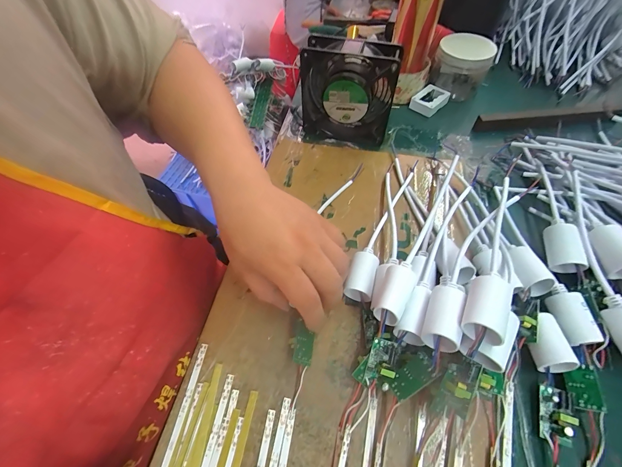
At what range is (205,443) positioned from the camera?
23.0cm

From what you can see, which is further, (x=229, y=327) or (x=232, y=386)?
(x=229, y=327)

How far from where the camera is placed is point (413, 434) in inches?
9.25

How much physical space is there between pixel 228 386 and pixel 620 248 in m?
0.364

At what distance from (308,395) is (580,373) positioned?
0.740ft

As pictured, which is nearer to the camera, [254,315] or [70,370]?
[70,370]

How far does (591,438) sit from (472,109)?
43.7 cm

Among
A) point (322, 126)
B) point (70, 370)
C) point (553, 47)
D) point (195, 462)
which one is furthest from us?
point (553, 47)

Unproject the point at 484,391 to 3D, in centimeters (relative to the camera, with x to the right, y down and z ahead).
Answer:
(13.6, 12.4, 22.8)

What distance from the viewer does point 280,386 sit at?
0.834 feet

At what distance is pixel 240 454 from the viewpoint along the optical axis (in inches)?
9.02

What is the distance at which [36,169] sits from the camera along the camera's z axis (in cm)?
17.5

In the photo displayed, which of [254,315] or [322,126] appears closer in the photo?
[254,315]

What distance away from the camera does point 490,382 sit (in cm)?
22.8

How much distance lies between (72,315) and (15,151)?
0.351 feet

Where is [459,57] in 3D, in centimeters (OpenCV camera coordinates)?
(21.8, -25.9, 43.0)

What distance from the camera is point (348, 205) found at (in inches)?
14.17

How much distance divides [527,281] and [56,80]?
1.321ft

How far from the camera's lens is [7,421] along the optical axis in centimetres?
18.0

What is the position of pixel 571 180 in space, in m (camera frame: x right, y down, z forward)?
(0.294, -0.060, 0.330)

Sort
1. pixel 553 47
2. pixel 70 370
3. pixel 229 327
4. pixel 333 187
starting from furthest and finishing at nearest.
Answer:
pixel 553 47
pixel 333 187
pixel 229 327
pixel 70 370

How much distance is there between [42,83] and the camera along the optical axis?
0.181 m

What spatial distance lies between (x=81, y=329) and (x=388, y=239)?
0.933 ft
